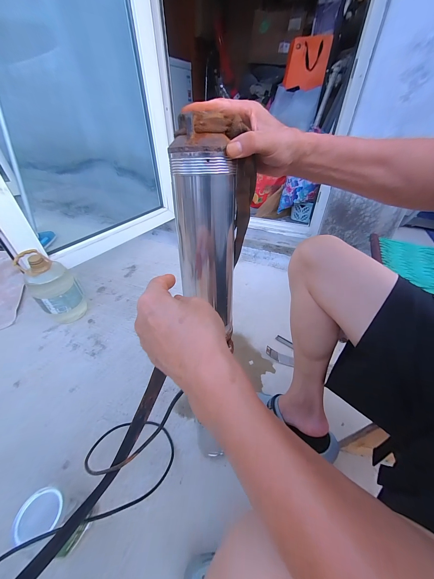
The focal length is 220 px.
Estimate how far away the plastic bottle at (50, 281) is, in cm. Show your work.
Edges: (24, 251), (77, 319)
True size ≈ 33.5 cm
Apparent size = √((77 − 24)² + (319 − 251)²) = 86 px
Depth = focal length × true size / apparent size = 220 × 33.5 / 86 = 85.7 cm
